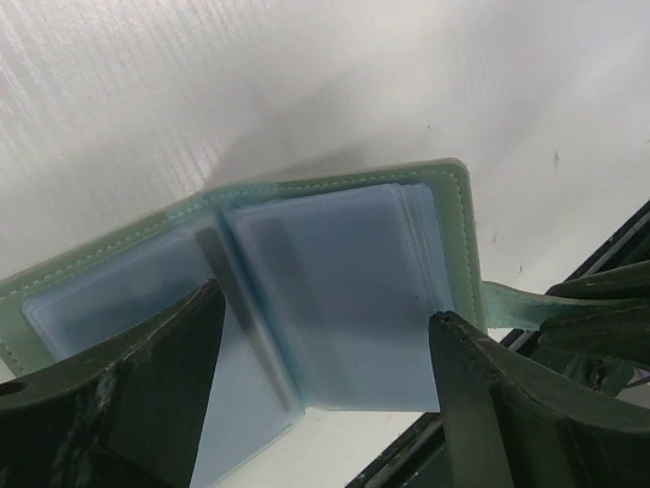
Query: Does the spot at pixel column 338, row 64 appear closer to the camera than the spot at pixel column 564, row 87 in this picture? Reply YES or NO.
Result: YES.
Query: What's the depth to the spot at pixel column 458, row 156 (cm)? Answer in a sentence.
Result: The spot at pixel column 458, row 156 appears at a camera distance of 22.0 cm.
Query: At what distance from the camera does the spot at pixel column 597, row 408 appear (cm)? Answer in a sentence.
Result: The spot at pixel column 597, row 408 lies at roughly 7.0 cm from the camera.
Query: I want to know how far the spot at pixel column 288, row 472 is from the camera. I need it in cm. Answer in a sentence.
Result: The range from the camera to the spot at pixel column 288, row 472 is 20.7 cm.
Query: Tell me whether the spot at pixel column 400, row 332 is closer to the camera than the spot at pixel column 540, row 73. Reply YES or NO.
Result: YES.
